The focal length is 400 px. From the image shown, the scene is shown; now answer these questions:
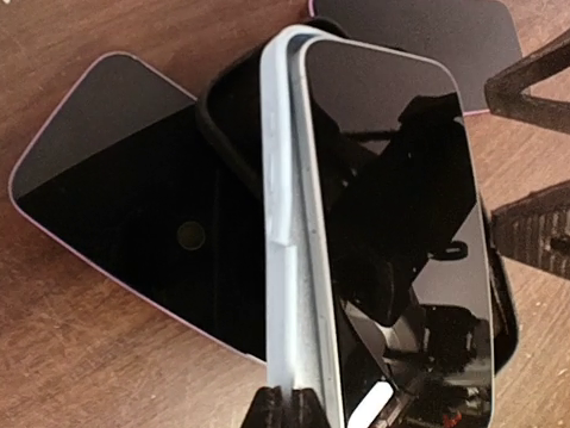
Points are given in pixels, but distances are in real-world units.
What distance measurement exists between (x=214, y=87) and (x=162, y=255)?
6.1 cm

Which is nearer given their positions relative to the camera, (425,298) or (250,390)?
(425,298)

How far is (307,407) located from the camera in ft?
0.268

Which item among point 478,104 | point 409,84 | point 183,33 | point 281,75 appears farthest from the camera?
point 478,104

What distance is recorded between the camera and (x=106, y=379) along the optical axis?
0.145m

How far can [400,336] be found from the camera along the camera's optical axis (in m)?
0.114

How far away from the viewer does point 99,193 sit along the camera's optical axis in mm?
128

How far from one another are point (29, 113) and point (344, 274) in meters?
0.135

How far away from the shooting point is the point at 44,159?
122 mm

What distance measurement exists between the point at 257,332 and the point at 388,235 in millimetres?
61

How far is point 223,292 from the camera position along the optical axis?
14.0 centimetres

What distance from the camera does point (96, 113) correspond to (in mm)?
128

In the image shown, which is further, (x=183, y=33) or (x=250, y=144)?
(x=183, y=33)

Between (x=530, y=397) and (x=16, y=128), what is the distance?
13.12 inches

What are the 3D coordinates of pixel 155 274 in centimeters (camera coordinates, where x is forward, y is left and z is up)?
(13.2, 4.5, -2.1)

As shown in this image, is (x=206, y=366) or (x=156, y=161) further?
(x=206, y=366)

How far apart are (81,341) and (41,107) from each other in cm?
9.6

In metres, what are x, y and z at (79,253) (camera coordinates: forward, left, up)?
(0.124, 0.070, -0.014)

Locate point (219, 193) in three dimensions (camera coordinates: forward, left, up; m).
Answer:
(0.141, 0.023, 0.007)

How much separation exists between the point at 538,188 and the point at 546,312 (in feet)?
0.275

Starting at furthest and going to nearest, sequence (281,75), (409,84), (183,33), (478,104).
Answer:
(478,104)
(183,33)
(409,84)
(281,75)

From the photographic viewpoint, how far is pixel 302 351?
9.7 cm

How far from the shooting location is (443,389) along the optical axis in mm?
120
